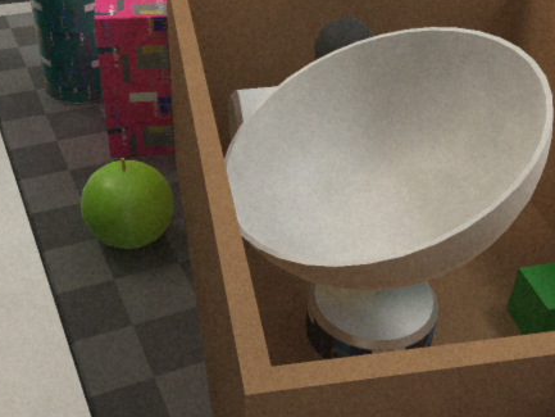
Query: How far is the spot at pixel column 237, row 36 from me, looking through this camera?
Result: The distance between the lens and the spot at pixel column 237, row 36 is 60.5cm.
Query: What distance is the can at pixel column 67, row 26 from the camera at?
Result: The z-distance from the camera to the can at pixel column 67, row 26 is 68.3cm.
Query: What is the distance between the camera and the bowl at pixel column 392, row 158?
Result: The z-distance from the camera to the bowl at pixel column 392, row 158 is 48.5cm.
Query: Judging by depth only, is the spot at pixel column 355, row 199 nearer to the viewer than the spot at pixel column 265, row 276?
Result: Yep
Query: How much distance separates the camera from the box at pixel column 135, row 67?
Result: Along the camera's viewing axis, the box at pixel column 135, row 67 is 62.1cm out.
Query: Measured from the camera, is the spot at pixel column 450, row 49 farther than the spot at pixel column 518, row 40?
Result: Nope
Query: Where along the depth axis is the spot at pixel column 317, row 45, counting from the camera?
Result: From where the picture was taken, the spot at pixel column 317, row 45 is about 55.5cm away.
Query: Tell me how far into the scene the spot at pixel column 103, row 334 sits, measured from the camera.
Result: Along the camera's viewing axis, the spot at pixel column 103, row 334 is 50.9cm out.
